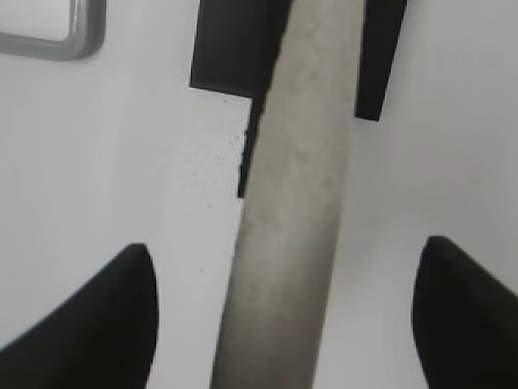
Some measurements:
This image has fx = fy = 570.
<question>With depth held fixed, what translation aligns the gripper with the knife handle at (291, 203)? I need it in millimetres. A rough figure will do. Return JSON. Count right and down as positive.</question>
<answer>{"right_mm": 0, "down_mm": -32}</answer>
